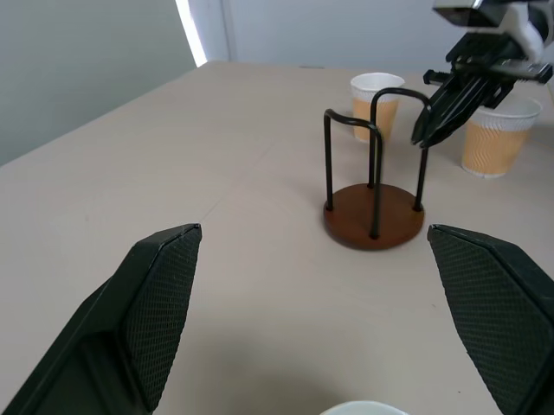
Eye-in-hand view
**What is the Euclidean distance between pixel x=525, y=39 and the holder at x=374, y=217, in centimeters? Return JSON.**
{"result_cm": 18.0}

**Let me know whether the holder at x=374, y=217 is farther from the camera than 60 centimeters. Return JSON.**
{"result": false}

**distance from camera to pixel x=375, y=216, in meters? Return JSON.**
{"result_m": 0.309}

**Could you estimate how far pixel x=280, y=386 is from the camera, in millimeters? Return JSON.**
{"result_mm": 225}

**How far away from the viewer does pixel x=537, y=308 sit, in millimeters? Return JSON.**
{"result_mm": 61}

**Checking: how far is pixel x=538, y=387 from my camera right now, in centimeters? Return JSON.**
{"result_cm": 6.1}

